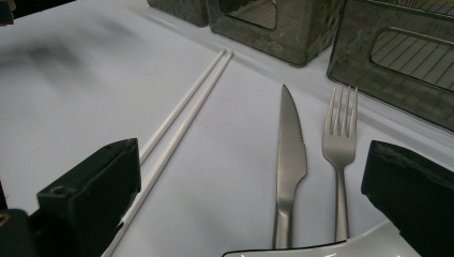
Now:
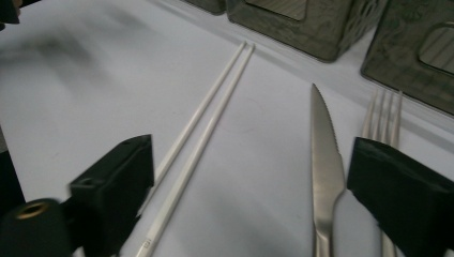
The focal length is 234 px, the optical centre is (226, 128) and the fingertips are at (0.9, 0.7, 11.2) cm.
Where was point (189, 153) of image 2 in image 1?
[165, 145]
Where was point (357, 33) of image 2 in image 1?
[324, 42]
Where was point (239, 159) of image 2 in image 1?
[211, 149]
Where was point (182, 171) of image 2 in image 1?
[157, 161]
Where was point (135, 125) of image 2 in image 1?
[117, 122]
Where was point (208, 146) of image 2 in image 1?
[183, 139]
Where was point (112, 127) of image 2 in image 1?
[95, 123]
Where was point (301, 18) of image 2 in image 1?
[272, 27]
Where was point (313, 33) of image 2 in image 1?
[284, 41]
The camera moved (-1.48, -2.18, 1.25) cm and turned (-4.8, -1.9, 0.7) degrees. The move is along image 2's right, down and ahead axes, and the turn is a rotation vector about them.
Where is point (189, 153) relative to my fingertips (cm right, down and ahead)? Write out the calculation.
Same point in image 1: (165, 145)
Lens distortion: small
Corrected for the turn = (165, 145) rotated by (4.8, 1.9, -0.7) degrees = (173, 126)
Disparity in y = 126 - 153 = -27 px
Pixels from centre = 126 - 128 = -2 px
Depth = (focal length × move down - pixels from centre × move ahead) / disparity = (234 × (-2.18) - (-2) × 1.25) / (-27) = (-510.12 - (-2.5)) / (-27) = -507.62 / (-27) = 18.8 cm
Right of the camera = (x - centre x) × depth / focal length = (189 - 226) × 18.8 / 234 = -3.0 cm
Down from the camera = (y - centre y) × depth / focal length = (153 - 128) × 18.8 / 234 = 2.0 cm
Offset = (right, down, depth) - fingertips = (-3.0, 2.0, 18.8) - (0.9, 0.7, 11.2) = (-3.9, 1.3, 7.6) cm
If I closed now, would that point be between the fingertips? no
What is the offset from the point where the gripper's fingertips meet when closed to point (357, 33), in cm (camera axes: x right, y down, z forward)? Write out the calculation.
Same point in image 1: (324, 42)
Lens distortion: small
Corrected for the turn = (324, 42) rotated by (4.8, 1.9, -0.7) degrees = (336, 16)
Disparity in x = 336 - 357 = -21 px
Pixels from centre = 336 - 226 = 110 px
Depth = (focal length × move right - pixels from centre × move ahead) / disparity = (234 × (-1.48) - 110 × 1.25) / (-21) = (-346.32 - 137.5) / (-21) = -483.82 / (-21) = 23.0 cm
Right of the camera = (x - centre x) × depth / focal length = (357 - 226) × 23.0 / 234 = 12.9 cm
Down from the camera = (y - centre y) × depth / focal length = (33 - 128) × 23.0 / 234 = -9.3 cm
Offset = (right, down, depth) - fingertips = (12.9, -9.3, 23.0) - (0.9, 0.7, 11.2) = (12.0, -10.0, 11.8) cm
If I closed now, would that point be between the fingertips? no
